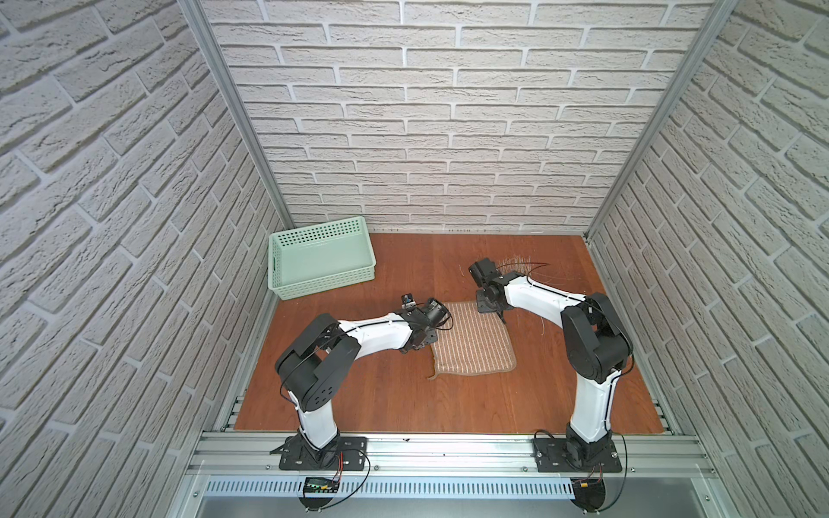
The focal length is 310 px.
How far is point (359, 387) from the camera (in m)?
0.86
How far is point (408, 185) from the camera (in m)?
1.11
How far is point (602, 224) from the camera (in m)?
1.20
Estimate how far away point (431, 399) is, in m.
0.84
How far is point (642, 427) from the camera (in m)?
0.81
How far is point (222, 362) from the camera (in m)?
0.85
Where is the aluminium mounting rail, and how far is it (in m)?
(454, 462), 0.754 m
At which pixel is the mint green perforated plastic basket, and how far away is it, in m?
(333, 254), 1.179 m
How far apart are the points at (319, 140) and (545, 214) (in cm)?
84.8
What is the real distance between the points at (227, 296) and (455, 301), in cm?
67.2
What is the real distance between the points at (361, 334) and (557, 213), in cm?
96.0
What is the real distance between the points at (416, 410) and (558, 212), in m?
0.88
